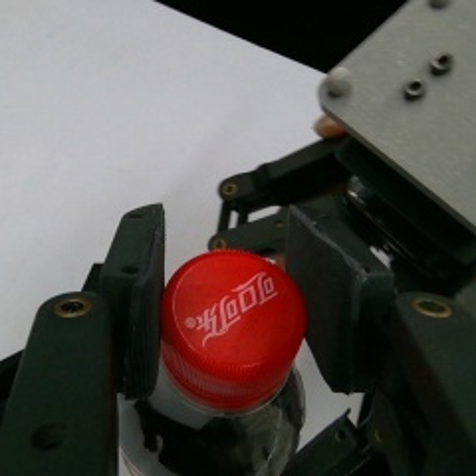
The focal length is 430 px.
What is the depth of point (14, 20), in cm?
41.8
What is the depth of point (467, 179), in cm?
9.2
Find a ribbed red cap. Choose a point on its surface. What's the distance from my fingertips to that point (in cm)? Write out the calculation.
Where the fingertips would meet: at (233, 266), depth: about 11.4 cm
Ribbed red cap: at (233, 322), depth: about 8.6 cm
Ahead = object depth - fingertip depth = 8.6 - 11.4 = -2.8 cm
Right of the fingertips: about -0.2 cm
Down from the fingertips: about 0.9 cm
Total distance = sqrt(ahead^2 + right^2 + down^2) = sqrt((-2.8)^2 + (-0.2)^2 + 0.9^2) = 2.9 cm
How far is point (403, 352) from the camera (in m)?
0.069
